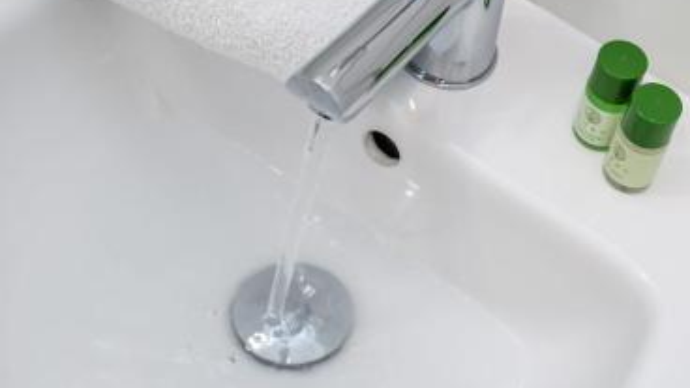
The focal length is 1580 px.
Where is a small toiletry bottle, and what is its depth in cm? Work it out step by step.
Pixel: (608, 92)
Opposite edges: (587, 147), (629, 42)
Size in pixels = sqrt((629 - 587)^2 + (147 - 42)^2) = 113 px
Real size: about 5.4 cm
Depth = focal length * real size / size in pixels = 1580 * 5.4 / 113 = 75.5 cm
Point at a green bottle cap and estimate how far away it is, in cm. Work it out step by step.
Pixel: (651, 115)
Opposite edges: (640, 147), (664, 87)
Size in pixels = sqrt((664 - 640)^2 + (147 - 87)^2) = 65 px
Real size: about 3.0 cm
Depth = focal length * real size / size in pixels = 1580 * 3.0 / 65 = 72.9 cm
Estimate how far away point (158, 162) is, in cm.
84.0
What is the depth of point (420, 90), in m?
0.79
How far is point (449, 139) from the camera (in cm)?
77.3
